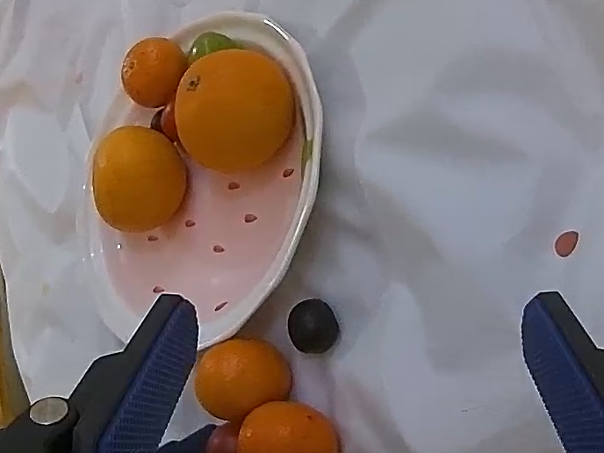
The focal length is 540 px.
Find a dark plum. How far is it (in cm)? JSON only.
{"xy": [312, 326], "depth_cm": 23.0}
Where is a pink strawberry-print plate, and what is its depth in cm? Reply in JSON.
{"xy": [240, 271], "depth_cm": 27.2}
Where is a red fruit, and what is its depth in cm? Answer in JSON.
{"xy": [223, 449], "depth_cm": 22.5}
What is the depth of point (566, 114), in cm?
19.3
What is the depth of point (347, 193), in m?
0.24
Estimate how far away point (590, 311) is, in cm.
16.1
